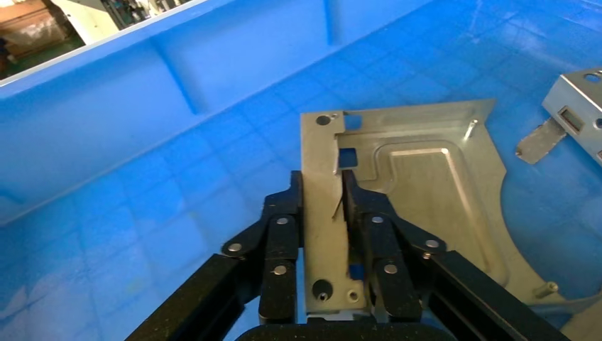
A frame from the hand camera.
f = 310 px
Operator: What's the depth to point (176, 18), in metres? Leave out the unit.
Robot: 0.165
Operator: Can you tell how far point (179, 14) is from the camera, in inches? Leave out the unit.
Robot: 6.5
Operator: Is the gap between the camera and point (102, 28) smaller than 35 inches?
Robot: no
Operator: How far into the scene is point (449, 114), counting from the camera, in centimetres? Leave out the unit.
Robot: 18.3
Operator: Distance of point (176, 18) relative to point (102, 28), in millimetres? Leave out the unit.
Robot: 2134
